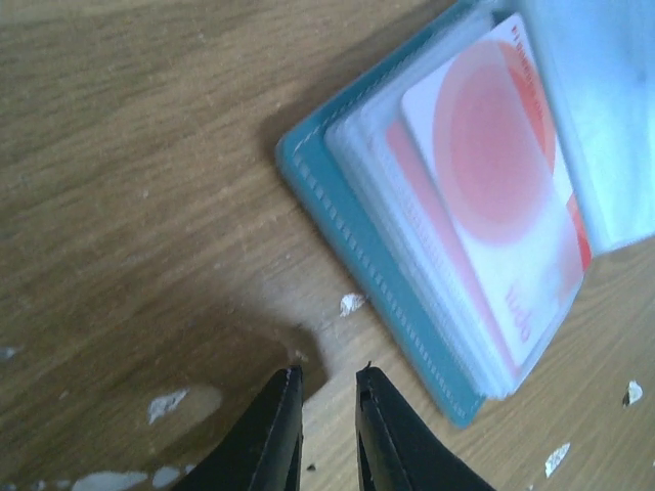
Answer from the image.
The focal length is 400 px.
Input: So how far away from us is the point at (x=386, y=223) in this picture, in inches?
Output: approx. 3.7 in
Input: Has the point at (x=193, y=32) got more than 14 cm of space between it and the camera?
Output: no
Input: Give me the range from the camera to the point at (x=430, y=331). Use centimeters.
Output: approx. 10.9 cm
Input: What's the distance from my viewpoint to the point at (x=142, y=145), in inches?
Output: approx. 3.0 in
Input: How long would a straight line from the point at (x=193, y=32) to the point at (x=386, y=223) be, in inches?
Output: approx. 2.2 in
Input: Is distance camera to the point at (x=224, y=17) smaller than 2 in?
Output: no
